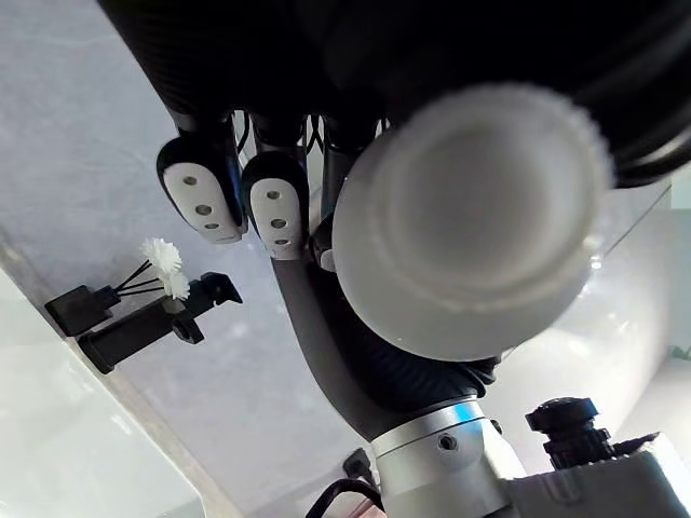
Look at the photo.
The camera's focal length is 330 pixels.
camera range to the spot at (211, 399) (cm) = 48.3
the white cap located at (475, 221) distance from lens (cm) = 8.0
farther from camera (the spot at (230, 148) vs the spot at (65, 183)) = spot at (65, 183)
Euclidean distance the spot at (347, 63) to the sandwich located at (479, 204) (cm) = not in frame
